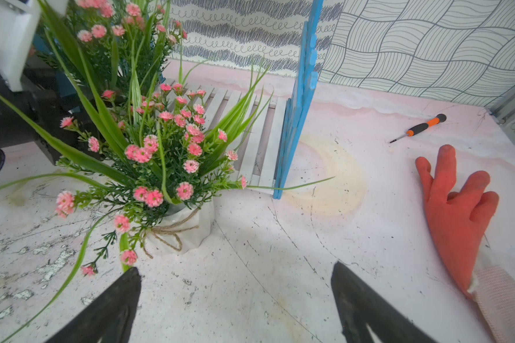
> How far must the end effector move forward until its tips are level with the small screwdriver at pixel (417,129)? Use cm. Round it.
About 29cm along the axis.
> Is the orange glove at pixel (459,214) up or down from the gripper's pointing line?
The gripper should go down.
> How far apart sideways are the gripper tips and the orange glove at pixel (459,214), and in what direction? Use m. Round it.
That's 0.28m right.
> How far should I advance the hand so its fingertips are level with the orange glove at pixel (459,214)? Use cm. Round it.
Approx. 13cm.
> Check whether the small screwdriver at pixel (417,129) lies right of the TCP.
Yes.
